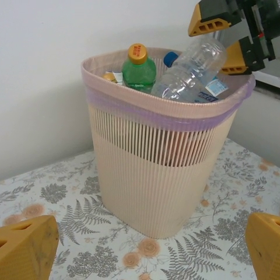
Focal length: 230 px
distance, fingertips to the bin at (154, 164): 24 centimetres
